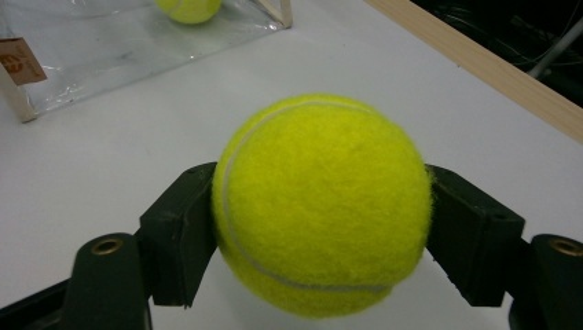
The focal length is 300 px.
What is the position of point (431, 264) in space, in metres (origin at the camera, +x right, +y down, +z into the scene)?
(0.089, 0.063, 0.188)

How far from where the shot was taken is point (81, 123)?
22.1cm

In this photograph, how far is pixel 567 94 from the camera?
1272mm

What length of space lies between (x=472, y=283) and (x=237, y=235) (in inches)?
2.29

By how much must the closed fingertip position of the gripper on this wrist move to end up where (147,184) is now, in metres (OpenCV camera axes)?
(-0.105, 0.007, 0.087)

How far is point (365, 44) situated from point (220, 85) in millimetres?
159

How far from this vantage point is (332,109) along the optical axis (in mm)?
77

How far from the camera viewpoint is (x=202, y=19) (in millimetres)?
286

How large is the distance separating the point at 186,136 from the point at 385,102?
0.565 feet

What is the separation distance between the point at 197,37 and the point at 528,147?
31.7cm

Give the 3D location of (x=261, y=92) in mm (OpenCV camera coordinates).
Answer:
(-25, -62, 258)

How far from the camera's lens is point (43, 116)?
222mm

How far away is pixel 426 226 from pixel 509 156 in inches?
8.77

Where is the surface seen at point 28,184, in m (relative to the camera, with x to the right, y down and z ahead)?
(-0.169, 0.013, 0.191)

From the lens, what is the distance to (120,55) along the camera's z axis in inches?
10.48

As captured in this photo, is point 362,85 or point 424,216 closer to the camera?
point 424,216

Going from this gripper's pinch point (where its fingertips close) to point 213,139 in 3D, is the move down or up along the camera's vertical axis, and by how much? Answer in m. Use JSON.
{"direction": "up", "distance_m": 0.025}

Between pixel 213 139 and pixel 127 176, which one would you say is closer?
pixel 127 176

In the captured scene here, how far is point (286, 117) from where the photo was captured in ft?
0.253

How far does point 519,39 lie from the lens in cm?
147.4

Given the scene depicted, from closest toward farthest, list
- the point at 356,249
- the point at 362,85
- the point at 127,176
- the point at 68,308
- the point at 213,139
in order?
1. the point at 68,308
2. the point at 356,249
3. the point at 127,176
4. the point at 213,139
5. the point at 362,85

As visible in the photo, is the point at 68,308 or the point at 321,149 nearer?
the point at 68,308

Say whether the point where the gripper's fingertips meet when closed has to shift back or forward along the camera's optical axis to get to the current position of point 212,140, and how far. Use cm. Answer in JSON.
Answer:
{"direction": "forward", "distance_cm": 11.2}

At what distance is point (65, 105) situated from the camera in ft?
0.753

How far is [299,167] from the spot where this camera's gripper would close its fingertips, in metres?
0.042

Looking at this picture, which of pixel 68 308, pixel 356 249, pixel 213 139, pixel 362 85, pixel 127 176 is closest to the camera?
pixel 68 308

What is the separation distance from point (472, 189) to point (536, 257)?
0.023 metres
